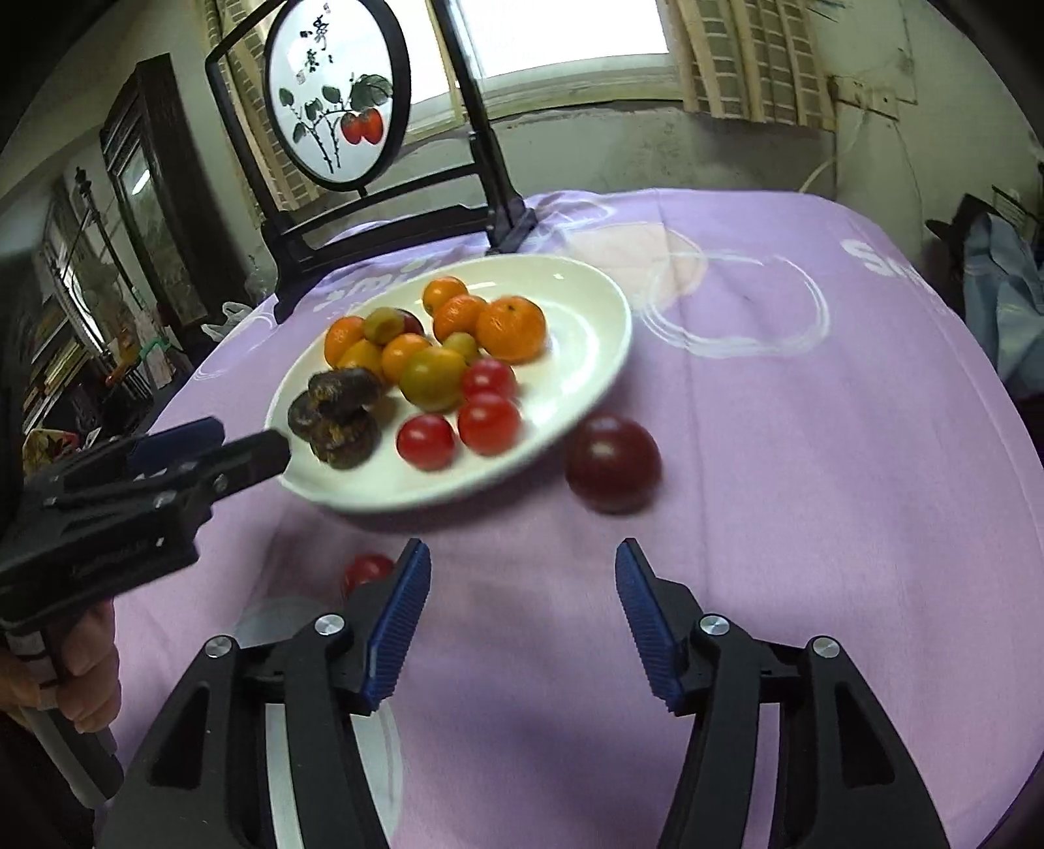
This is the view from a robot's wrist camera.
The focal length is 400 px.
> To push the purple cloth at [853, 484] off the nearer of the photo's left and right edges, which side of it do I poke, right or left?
Left.
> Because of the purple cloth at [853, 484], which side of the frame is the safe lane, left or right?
Left.
